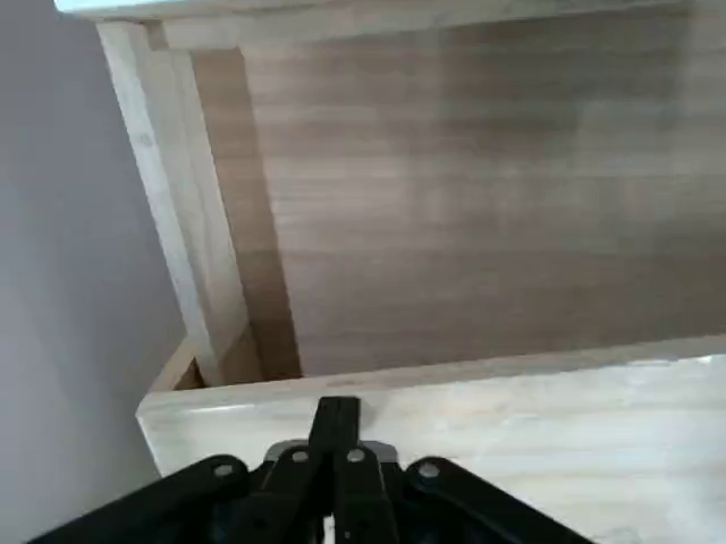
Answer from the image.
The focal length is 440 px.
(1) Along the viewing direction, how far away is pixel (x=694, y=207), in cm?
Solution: I'd say 21.2 centimeters.
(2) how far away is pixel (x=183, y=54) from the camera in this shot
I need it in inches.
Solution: It's about 6.7 inches away.
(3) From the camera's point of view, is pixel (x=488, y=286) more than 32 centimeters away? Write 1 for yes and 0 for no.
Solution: 0
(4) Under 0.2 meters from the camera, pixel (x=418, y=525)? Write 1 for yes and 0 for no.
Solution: 1
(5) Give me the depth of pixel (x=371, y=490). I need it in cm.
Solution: 9.1 centimeters or so.
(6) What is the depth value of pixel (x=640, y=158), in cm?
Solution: Its depth is about 20.5 centimeters.
